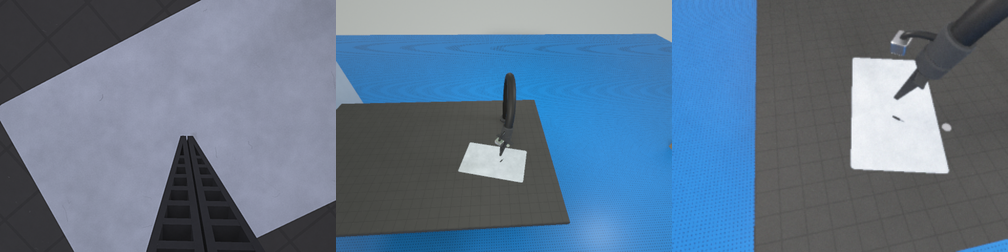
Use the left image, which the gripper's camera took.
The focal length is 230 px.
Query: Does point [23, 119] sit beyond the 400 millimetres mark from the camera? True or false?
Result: false
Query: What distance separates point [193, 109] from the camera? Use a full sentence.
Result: The scene depth at point [193, 109] is 237 millimetres.
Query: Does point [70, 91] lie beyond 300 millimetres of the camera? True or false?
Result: false
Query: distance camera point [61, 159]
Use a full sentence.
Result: Point [61, 159] lies at roughly 241 millimetres from the camera.
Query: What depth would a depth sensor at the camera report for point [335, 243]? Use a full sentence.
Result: Looking through the camera, point [335, 243] is about 249 millimetres away.
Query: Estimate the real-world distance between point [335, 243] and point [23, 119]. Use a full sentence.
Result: The actual distance between point [335, 243] and point [23, 119] is close to 354 millimetres.
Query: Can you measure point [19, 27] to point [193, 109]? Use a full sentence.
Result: The straight-line distance between point [19, 27] and point [193, 109] is 193 millimetres.
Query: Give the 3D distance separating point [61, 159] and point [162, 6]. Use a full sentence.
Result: The vector from point [61, 159] to point [162, 6] has a length of 186 millimetres.
